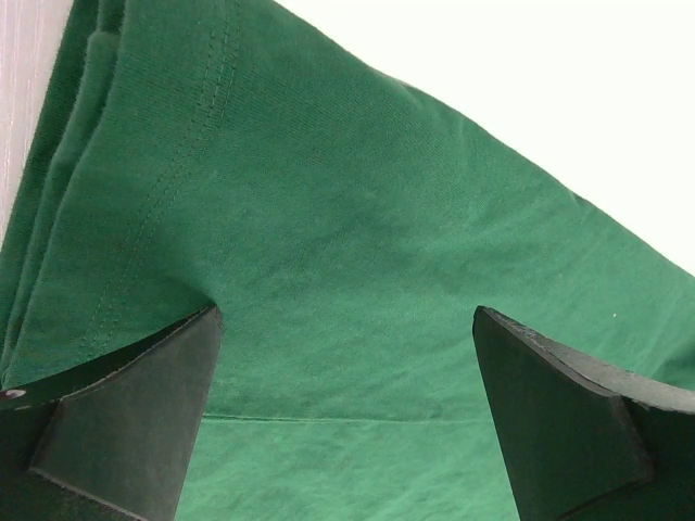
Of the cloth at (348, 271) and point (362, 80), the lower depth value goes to point (362, 80).
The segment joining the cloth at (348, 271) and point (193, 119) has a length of 78 millimeters.
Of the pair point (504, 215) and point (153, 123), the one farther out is point (504, 215).
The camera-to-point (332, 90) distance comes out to 126 millimeters.
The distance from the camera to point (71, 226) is 114 millimeters.
